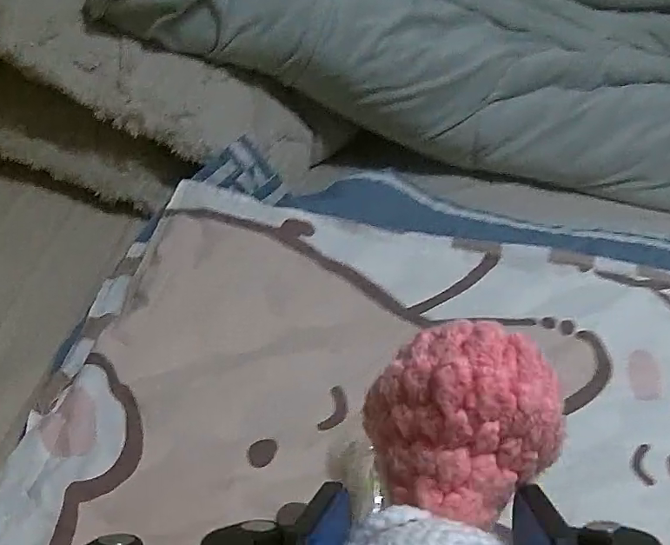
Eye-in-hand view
1. How far away does the cartoon blanket located at (226, 322) sit from the point where this was shot?
Approximately 45cm.
2. I want to know how far the pink crochet doll located at (461, 418) is from the cartoon blanket located at (226, 322).
Approximately 33cm.
3. How far does the camera sit from the pink crochet doll located at (461, 418)?
Approximately 14cm.
4. depth from camera for point (264, 395)
Approximately 41cm.
5. At what distance from the camera does point (422, 222) appear?
Approximately 55cm.
6. Tell me the distance between point (655, 92) and point (345, 363).
Approximately 52cm.
7. What's the distance from my viewpoint to point (610, 113)?
Approximately 66cm.
